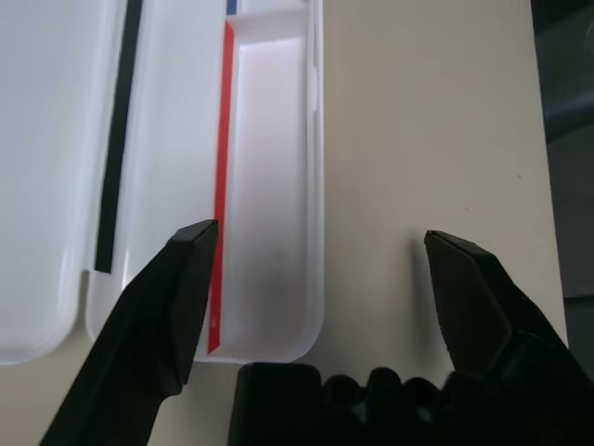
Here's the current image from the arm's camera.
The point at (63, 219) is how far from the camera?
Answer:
Maybe 0.13 m.
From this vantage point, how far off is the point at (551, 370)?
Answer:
Approximately 0.07 m.
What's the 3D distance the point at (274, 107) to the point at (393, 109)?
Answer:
That's roughly 0.05 m.
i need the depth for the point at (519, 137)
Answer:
Maybe 0.14 m.
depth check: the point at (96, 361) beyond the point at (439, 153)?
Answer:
no
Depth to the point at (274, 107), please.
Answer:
Its depth is about 0.15 m.
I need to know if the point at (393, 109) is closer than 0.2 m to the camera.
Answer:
yes
